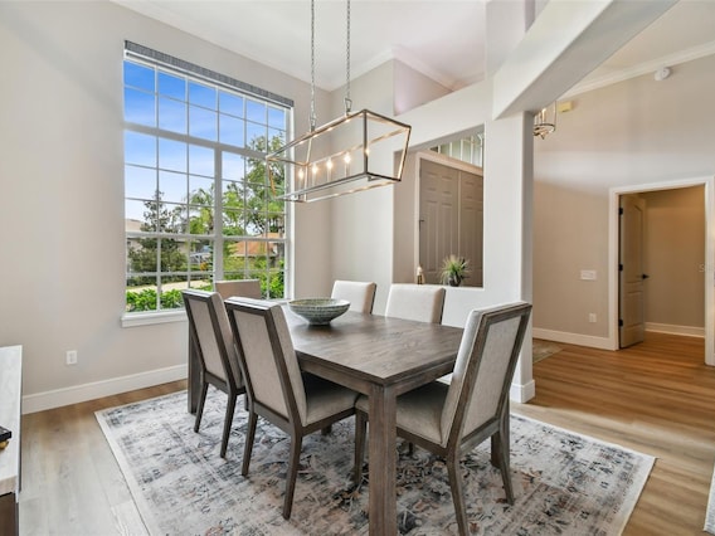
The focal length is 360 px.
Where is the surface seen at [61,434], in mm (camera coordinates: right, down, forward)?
(-2008, 1129, 2354)

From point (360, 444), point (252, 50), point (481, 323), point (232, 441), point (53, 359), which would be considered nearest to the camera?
point (481, 323)

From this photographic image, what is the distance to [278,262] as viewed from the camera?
14.5ft

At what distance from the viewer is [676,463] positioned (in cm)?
220

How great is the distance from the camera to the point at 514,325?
1.67 m

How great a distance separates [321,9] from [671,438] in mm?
4378

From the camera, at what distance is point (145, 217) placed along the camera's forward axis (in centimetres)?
334

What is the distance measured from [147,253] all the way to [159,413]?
1.49m

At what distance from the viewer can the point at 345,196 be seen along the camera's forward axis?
4.68 metres

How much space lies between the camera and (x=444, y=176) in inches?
196

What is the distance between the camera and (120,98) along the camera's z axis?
3108 mm

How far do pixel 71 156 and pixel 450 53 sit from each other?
403 centimetres

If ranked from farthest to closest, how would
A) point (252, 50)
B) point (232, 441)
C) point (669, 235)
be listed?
point (669, 235)
point (252, 50)
point (232, 441)

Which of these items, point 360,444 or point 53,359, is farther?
point 53,359

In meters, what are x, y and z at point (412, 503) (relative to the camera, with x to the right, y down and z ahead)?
(0.26, 1.14, 1.77)

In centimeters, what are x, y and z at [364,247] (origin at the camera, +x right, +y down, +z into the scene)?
(8, -25, 445)

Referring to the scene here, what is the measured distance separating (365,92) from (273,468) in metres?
4.17

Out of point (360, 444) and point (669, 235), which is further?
point (669, 235)

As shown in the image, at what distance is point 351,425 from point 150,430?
4.58 feet

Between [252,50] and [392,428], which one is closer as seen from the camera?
[392,428]

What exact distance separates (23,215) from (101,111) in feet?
3.52

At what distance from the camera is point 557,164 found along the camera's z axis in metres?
5.26

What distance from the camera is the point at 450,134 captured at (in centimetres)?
360
